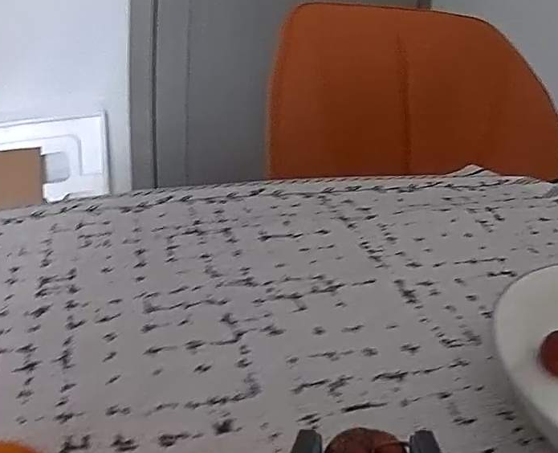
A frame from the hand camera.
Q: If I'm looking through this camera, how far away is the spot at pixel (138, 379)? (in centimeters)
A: Looks like 27.3cm.
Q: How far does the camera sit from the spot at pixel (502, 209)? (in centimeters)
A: It's about 48.4cm away.
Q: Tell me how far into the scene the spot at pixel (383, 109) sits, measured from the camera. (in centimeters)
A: It's roughly 80.9cm from the lens.
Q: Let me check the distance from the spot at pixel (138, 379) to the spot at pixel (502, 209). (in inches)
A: roughly 13.5in
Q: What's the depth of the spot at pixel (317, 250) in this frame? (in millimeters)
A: Maybe 406mm.
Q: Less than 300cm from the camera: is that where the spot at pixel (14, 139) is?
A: yes
